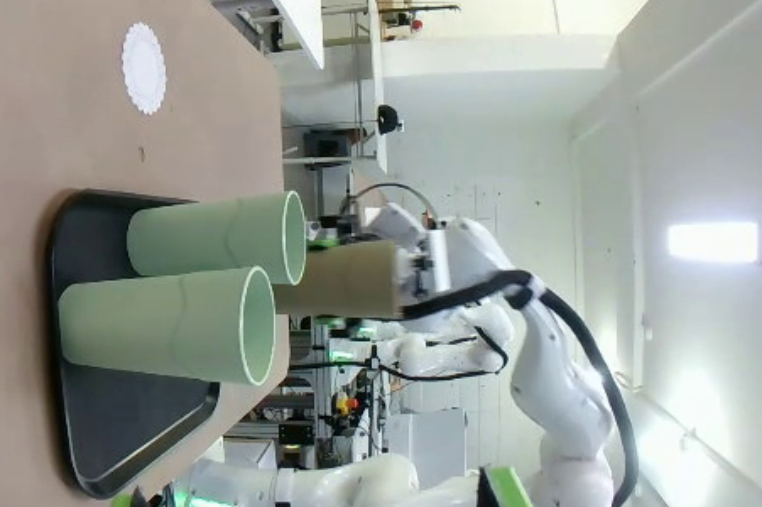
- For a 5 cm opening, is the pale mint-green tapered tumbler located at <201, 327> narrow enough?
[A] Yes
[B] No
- B
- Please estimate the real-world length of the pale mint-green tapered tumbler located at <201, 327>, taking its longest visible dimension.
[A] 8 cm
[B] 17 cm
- B
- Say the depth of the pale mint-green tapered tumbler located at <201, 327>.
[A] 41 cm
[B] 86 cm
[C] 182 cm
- A
